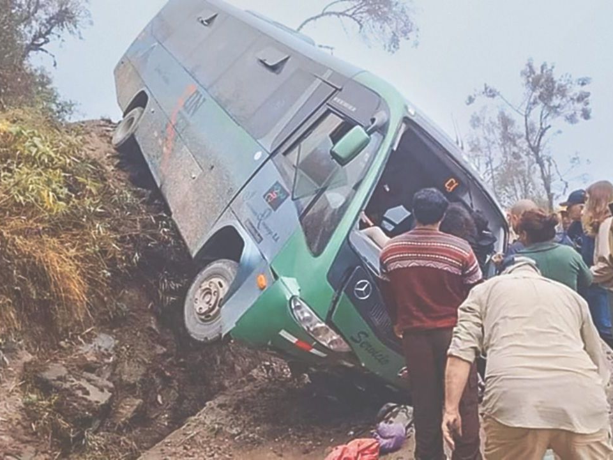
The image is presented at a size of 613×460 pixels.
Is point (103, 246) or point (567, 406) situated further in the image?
point (103, 246)

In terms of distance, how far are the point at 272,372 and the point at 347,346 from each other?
2.25 m

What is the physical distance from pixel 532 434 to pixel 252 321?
6.28 ft

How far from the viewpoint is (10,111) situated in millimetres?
6733

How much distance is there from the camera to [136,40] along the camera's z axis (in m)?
7.80

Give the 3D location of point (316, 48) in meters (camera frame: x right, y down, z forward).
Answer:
(0.09, -1.69, 5.58)

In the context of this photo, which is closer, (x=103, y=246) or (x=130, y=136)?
(x=103, y=246)

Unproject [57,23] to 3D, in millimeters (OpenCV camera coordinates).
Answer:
(-5149, -4265, 12186)

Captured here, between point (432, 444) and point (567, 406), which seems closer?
point (567, 406)

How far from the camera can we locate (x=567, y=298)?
2.39m

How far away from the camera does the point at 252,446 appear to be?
442 cm

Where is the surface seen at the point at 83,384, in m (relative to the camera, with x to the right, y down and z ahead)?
(-1.63, 1.13, 4.32)

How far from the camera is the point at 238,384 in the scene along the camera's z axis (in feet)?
18.2

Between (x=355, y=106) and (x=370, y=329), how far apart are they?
171 cm

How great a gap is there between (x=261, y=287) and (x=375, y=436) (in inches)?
53.6

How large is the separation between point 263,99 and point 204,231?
4.19ft

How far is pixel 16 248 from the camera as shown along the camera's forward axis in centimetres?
431

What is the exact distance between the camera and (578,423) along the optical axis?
2125 mm

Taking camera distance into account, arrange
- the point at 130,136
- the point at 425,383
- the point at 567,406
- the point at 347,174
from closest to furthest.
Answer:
the point at 567,406 < the point at 425,383 < the point at 347,174 < the point at 130,136

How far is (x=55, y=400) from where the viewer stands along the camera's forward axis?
4.05 metres

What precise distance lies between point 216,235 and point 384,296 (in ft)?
5.74

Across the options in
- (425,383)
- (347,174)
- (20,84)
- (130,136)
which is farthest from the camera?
(20,84)

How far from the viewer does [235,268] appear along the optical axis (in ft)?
14.2
